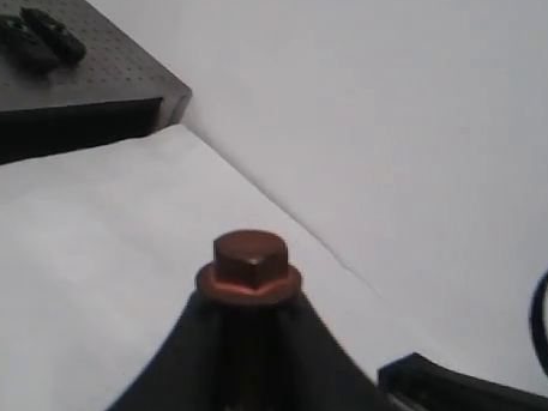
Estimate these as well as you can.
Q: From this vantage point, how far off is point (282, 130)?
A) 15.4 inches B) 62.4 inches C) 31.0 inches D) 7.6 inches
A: C
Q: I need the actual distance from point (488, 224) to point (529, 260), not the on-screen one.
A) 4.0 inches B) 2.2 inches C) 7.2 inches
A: B
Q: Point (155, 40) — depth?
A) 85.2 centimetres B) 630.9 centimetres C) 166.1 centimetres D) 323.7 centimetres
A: A
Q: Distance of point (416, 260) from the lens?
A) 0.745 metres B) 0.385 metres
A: A
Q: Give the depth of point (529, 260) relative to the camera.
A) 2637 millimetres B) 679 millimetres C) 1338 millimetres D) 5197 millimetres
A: B
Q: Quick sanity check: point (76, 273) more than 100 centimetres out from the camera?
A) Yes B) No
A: B
